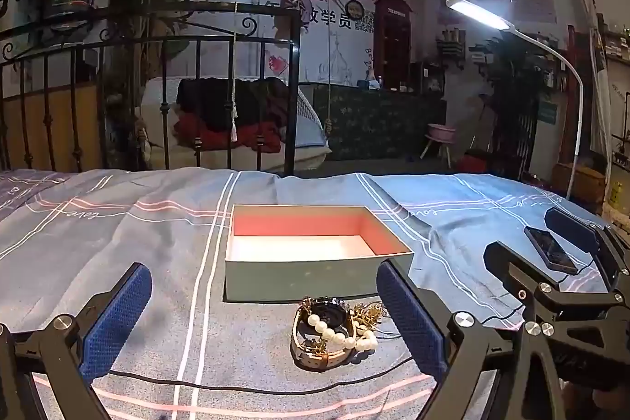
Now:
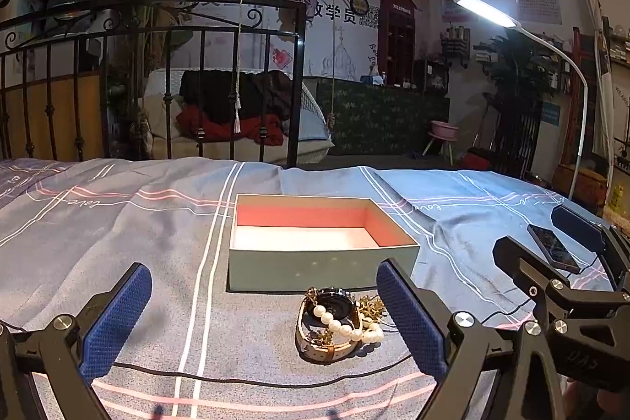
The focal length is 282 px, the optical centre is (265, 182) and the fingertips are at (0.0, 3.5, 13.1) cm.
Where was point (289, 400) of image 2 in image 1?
[284, 406]
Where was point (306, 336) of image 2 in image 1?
[300, 345]
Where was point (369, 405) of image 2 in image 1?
[362, 411]
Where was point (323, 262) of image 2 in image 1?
[318, 271]
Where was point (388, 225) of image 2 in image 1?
[384, 232]
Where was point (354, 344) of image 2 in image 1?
[347, 351]
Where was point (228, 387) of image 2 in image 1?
[225, 394]
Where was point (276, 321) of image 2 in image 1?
[272, 330]
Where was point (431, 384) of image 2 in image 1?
[424, 390]
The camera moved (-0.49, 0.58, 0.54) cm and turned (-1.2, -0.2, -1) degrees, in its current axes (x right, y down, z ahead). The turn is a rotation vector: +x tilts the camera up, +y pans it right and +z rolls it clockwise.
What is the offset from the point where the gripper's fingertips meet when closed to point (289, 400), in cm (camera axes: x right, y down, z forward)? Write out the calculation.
Same point in image 1: (284, 406)
Lens distortion: too large to triangulate
Estimated depth ≈ 14.1 cm
Right of the camera ≈ 1.5 cm
Down from the camera ≈ 14.0 cm
Offset = (right, down, depth) - fingertips = (1.5, 14.0, 14.1) - (0.0, 3.5, 13.1) = (1.5, 10.5, 1.0) cm
Between the fingers? no
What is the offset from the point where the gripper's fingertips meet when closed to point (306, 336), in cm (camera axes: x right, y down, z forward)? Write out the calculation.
Same point in image 1: (300, 345)
Lens distortion: too large to triangulate
Estimated depth ≈ 19.7 cm
Right of the camera ≈ 3.2 cm
Down from the camera ≈ 12.2 cm
Offset = (right, down, depth) - fingertips = (3.2, 12.2, 19.7) - (0.0, 3.5, 13.1) = (3.2, 8.7, 6.6) cm
Between the fingers? no
